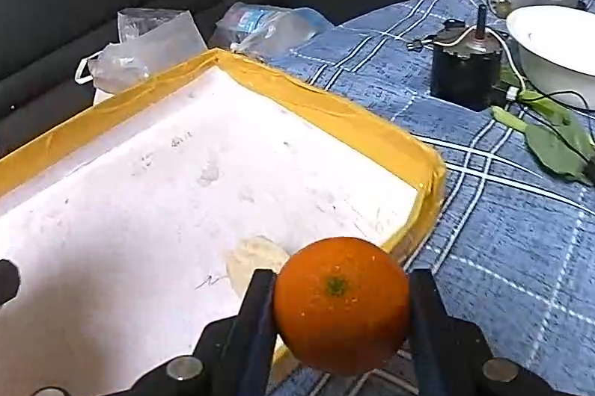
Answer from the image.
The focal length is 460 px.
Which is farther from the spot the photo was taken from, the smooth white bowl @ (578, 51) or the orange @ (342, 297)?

In this photo, of the smooth white bowl @ (578, 51) and the orange @ (342, 297), the more distant one is the smooth white bowl.

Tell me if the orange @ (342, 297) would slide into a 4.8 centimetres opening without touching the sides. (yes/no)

Yes.

